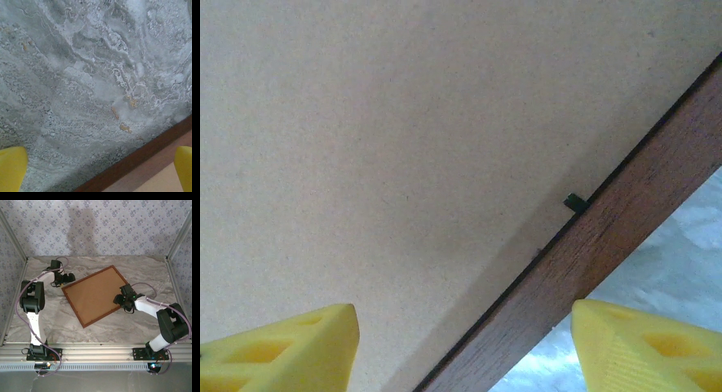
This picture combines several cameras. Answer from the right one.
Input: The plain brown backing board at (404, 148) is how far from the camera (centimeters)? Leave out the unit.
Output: 12
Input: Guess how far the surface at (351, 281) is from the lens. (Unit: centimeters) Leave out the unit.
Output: 14
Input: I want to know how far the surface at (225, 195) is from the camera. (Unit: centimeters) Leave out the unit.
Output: 16
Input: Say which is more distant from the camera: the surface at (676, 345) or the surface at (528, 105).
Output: surface at (528, 105)
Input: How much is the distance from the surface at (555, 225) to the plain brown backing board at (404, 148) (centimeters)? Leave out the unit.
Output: 6
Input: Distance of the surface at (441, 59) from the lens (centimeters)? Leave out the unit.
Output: 11
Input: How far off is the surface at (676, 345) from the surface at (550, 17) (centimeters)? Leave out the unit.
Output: 9
